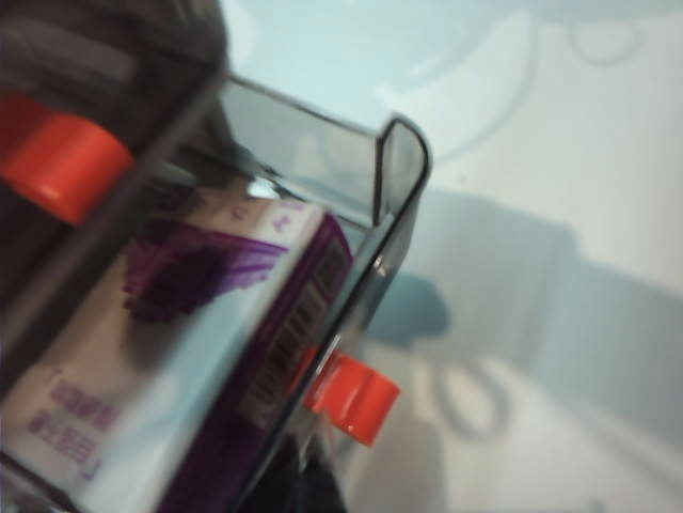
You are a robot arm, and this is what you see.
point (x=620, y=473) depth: 17.5 centimeters.
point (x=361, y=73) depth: 27.5 centimeters.
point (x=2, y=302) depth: 9.2 centimeters.
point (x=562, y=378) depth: 19.2 centimeters.
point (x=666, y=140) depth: 24.8 centimeters.
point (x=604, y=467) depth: 17.6 centimeters.
